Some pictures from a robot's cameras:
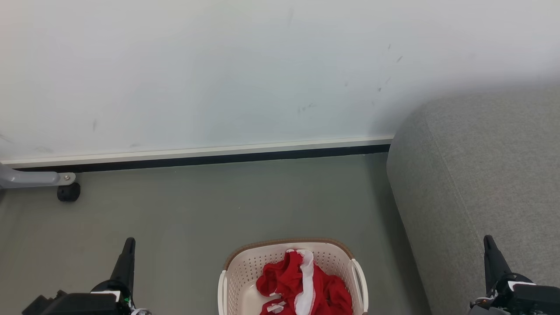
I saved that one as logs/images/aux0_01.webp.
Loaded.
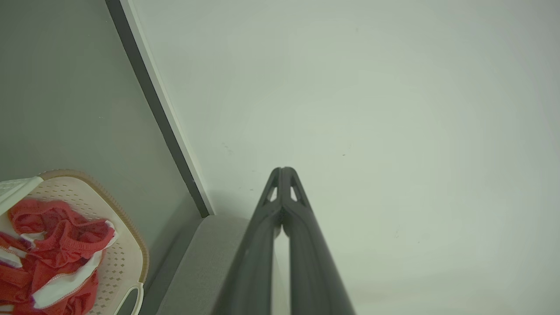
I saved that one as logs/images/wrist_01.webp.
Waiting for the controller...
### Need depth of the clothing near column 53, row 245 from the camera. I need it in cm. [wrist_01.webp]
I'd say 32.7 centimeters.

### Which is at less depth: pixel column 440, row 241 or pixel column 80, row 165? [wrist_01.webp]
The closer one is pixel column 80, row 165.

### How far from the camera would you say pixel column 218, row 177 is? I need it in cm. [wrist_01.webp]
It's 76.9 centimeters away.

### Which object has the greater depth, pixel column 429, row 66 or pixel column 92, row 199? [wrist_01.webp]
Probably pixel column 429, row 66.

